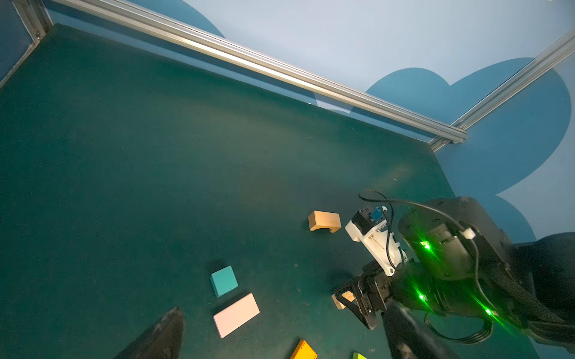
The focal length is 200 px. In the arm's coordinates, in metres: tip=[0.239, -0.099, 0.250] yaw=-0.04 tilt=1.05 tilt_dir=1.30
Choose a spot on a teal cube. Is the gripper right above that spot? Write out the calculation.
Teal cube: pixel (224, 282)
Going straight down, the gripper lands at: (220, 324)
Gap right in the picture ~ -0.003 m
Gap up in the picture ~ 0.048 m
Picture right, in the arm's axes = (cos(yaw), sin(yaw)) = (cos(-0.04), sin(-0.04)) = (0.999, -0.040)
Picture up, in the arm's axes = (-sin(yaw), cos(yaw)) = (0.040, 0.999)
Move = gap right * picture right + gap up * picture up = -0.003 * (0.999, -0.040) + 0.048 * (0.040, 0.999) = (-0.001, 0.048) m
Target = tip + move = (0.239, -0.099) + (-0.001, 0.048) = (0.238, -0.051) m
Distance to move = sqrt((-0.001)**2 + 0.048**2) = 0.048 m
Lined up (within 0.02 m)? 0.048 >= 0.02, so no
